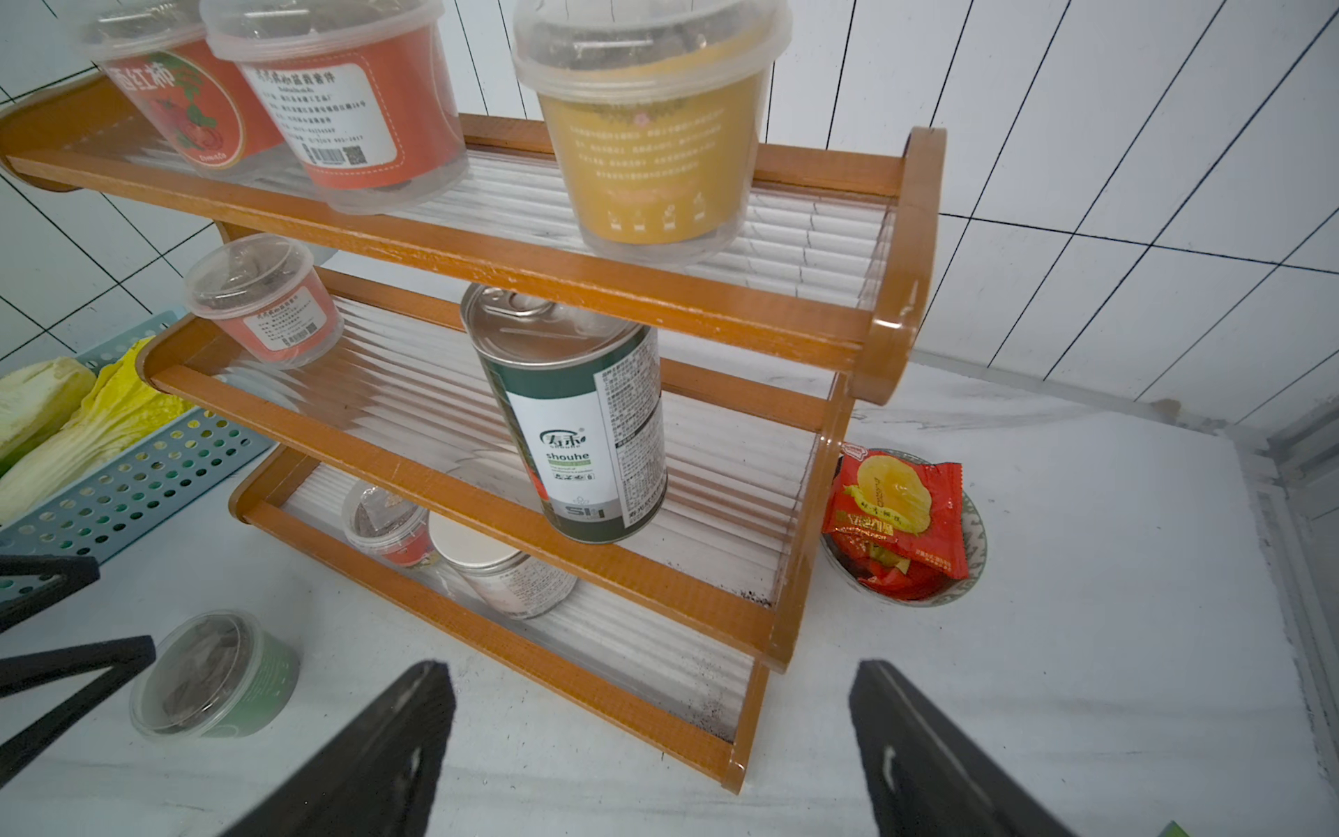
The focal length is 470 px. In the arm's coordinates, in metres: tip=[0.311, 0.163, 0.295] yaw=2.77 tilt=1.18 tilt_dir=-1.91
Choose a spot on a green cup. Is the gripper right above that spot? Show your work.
Green cup: pixel (218, 674)
Spot straight below the gripper: (681, 802)
Gap right in the image: about -0.318 m
Gap up in the image: about 0.061 m
Image right, in the arm's axes = (cos(yaw), sin(yaw)) = (cos(2.77), sin(2.77)) = (-0.932, 0.363)
Image up, in the arm's axes = (-sin(yaw), cos(yaw)) = (-0.363, -0.932)
Move = gap right * image right + gap up * image up = -0.318 * (-0.932, 0.363) + 0.061 * (-0.363, -0.932) = (0.274, -0.172) m
New position = tip + move = (0.311, 0.163) + (0.274, -0.172) = (0.585, -0.009) m
Distance to move = sqrt(0.274^2 + (-0.172)^2) = 0.324 m
Lined up (within 0.02 m)? 0.324 >= 0.02, so no
